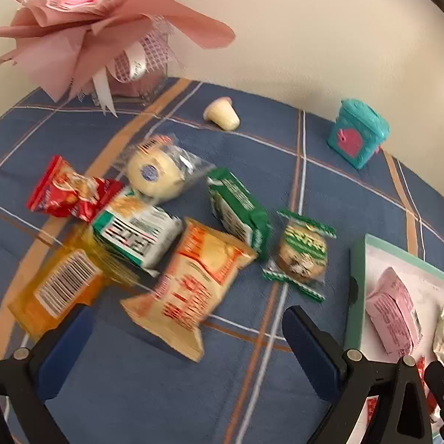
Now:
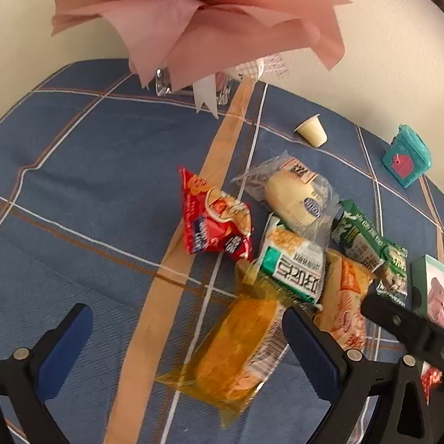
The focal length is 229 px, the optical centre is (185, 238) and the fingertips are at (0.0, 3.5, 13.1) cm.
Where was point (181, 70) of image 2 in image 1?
[77, 83]
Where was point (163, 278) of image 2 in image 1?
[40, 239]
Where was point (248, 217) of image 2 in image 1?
[86, 186]
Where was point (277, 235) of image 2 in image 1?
[119, 202]
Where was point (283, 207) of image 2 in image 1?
[130, 178]
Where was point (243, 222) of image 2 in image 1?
[81, 190]
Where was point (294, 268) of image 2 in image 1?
[127, 231]
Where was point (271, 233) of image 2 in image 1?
[114, 200]
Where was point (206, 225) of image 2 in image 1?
[50, 192]
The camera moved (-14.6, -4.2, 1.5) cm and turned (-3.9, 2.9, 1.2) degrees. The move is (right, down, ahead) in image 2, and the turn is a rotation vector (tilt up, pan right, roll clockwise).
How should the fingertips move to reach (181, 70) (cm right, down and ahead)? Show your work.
Match in image 1: (77, 83)
Lens distortion: too large to triangulate
Depth by eye ≈ 17.6 cm
Right of the camera ≈ -0.4 cm
Down from the camera ≈ -16.1 cm
From the fingertips = (right, down, depth) - fingertips = (-0.4, -16.1, 17.6) - (0.0, 3.5, 13.1) = (-0.4, -19.6, 4.5) cm
Between the fingers? no
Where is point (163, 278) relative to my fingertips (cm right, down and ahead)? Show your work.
Match in image 1: (40, 239)
Lens distortion: too large to triangulate
Depth by eye ≈ 18.5 cm
Right of the camera = (x - centre x) * depth / focal length = (163 - 185) * 18.5 / 229 = -1.8 cm
Down from the camera = (y - centre y) * depth / focal length = (278 - 238) * 18.5 / 229 = 3.2 cm
From the fingertips = (right, down, depth) - fingertips = (-1.8, 3.2, 18.5) - (0.0, 3.5, 13.1) = (-1.8, -0.3, 5.4) cm
Between the fingers? no
